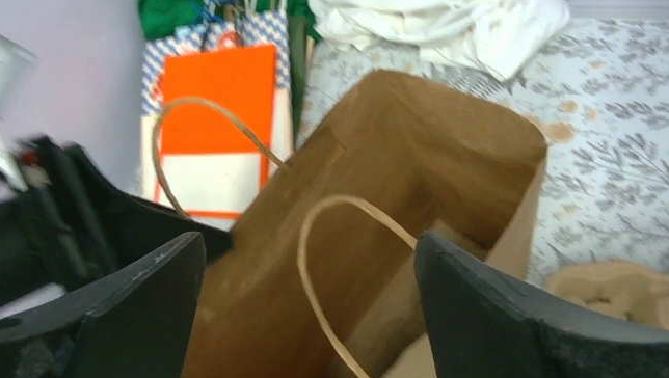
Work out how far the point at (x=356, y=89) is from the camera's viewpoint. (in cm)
31.6

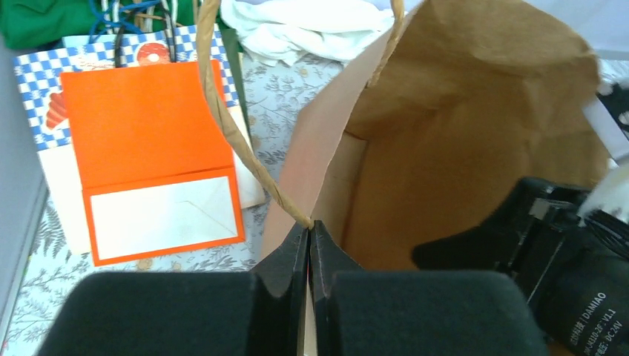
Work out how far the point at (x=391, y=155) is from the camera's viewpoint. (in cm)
37.7

